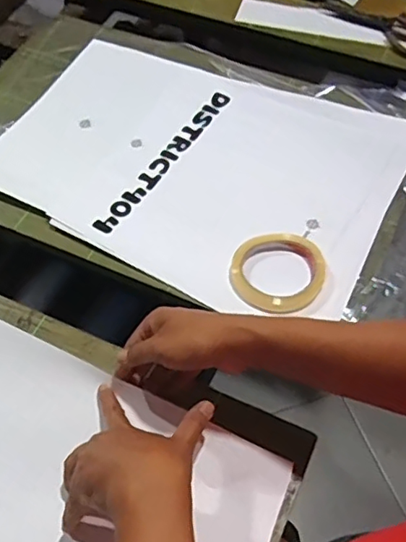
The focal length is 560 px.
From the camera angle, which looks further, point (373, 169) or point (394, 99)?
point (394, 99)

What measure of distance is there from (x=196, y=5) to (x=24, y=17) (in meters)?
0.59

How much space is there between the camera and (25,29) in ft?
2.92

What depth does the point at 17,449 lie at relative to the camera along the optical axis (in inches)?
19.81

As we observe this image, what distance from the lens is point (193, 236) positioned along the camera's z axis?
0.66 meters

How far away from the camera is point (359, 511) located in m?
1.32

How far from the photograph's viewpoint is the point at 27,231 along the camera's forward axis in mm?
659

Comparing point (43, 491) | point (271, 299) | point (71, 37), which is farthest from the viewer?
point (71, 37)

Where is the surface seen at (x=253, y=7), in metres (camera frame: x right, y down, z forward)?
(0.075, -0.403, 0.923)

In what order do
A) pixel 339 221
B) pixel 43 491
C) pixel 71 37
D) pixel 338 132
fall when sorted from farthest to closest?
pixel 71 37 → pixel 338 132 → pixel 339 221 → pixel 43 491

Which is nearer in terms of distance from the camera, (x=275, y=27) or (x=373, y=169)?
(x=373, y=169)

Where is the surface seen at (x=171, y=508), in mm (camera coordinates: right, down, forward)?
(-21, 156, 358)

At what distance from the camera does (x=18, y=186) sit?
67.8 cm

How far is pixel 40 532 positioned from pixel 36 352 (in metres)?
0.17

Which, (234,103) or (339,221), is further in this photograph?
(234,103)

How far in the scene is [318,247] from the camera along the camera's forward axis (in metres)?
0.64

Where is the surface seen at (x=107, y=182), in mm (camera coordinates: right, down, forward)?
(-119, -108, 700)

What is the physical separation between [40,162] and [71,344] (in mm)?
260

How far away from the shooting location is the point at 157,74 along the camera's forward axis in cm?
82.3

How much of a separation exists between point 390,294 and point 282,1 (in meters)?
0.55

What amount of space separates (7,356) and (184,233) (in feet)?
0.80

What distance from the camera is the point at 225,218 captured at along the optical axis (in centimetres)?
68.0

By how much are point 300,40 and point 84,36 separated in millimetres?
324
